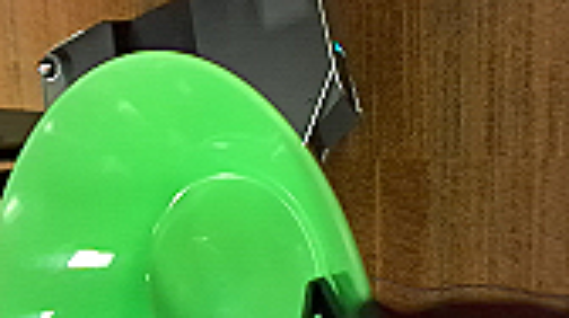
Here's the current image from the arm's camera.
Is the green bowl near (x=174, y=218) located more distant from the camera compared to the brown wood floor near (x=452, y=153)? No.
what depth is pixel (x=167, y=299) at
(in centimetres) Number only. 19.2
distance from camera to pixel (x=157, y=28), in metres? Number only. 0.609
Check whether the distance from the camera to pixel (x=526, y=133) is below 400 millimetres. No.
